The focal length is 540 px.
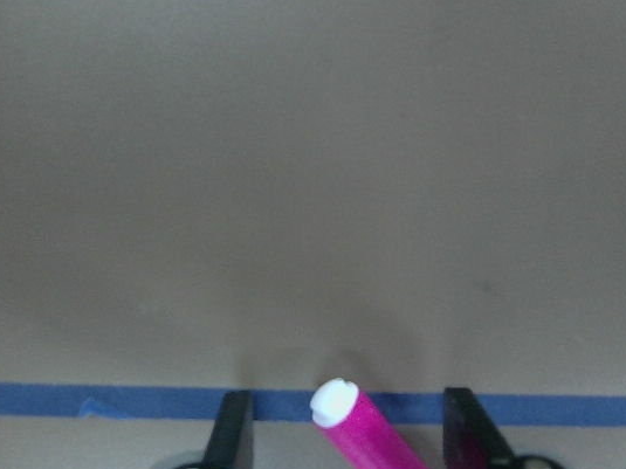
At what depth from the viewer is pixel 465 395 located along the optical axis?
0.491 feet

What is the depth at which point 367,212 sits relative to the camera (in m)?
0.150

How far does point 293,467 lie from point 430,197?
0.291 feet

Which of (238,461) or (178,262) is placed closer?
(238,461)

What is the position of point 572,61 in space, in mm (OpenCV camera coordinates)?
(70, -47, 146)

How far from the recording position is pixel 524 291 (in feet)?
0.515

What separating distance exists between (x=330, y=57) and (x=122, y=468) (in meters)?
0.131

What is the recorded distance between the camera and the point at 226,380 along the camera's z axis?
6.16 inches

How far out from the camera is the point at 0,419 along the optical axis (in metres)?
0.155

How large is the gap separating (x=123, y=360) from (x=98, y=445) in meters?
0.027

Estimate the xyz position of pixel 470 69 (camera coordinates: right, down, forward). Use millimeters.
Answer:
(42, -44, 145)

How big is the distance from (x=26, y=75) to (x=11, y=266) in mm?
51

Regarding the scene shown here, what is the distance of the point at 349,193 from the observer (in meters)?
0.149

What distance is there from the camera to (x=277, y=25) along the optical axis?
140mm

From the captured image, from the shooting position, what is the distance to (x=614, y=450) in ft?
0.550

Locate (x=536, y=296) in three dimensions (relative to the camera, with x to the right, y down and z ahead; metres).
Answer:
(0.064, 0.018, 0.157)

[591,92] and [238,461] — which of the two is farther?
[591,92]

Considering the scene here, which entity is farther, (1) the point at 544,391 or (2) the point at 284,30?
(1) the point at 544,391

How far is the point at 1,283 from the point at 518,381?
0.149m

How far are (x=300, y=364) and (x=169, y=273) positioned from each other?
0.045m

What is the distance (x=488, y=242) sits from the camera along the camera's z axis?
154mm
